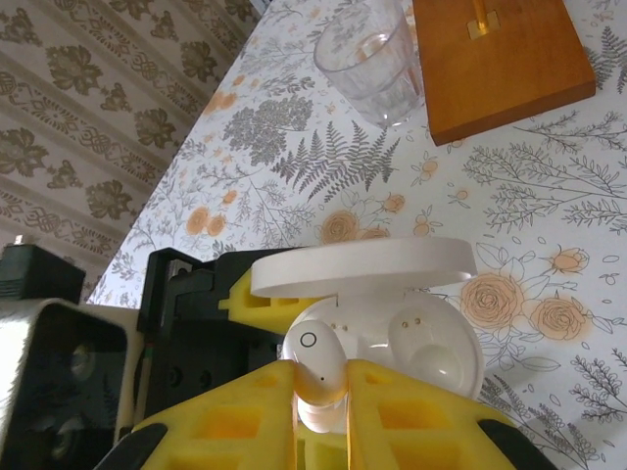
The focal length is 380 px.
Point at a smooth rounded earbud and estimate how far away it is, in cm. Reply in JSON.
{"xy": [312, 345], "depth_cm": 9.9}
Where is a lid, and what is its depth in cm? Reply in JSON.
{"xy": [379, 264], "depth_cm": 8.6}
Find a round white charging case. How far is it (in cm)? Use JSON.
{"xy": [388, 323], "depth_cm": 11.0}
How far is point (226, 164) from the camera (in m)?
0.509
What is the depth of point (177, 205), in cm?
53.2
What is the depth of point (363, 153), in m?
0.384
